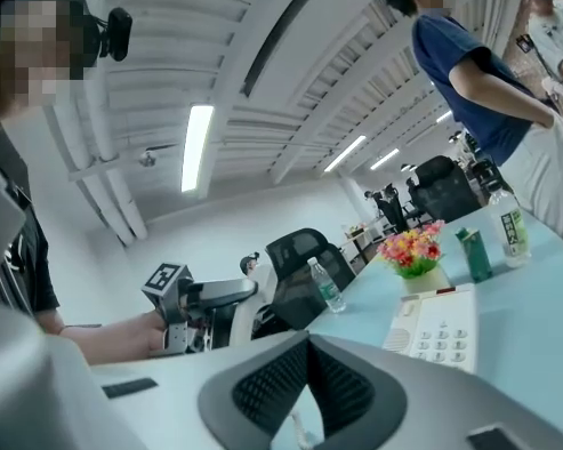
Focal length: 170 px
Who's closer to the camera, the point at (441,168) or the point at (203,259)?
That would be the point at (441,168).
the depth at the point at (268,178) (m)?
That's 3.9 meters.
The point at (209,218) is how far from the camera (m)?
Depth: 3.0 meters.
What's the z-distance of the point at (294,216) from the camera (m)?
I'd say 3.7 meters.
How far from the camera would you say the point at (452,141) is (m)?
Approximately 3.0 meters.
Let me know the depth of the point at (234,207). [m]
The camera is 3.3 meters from the point at (234,207).
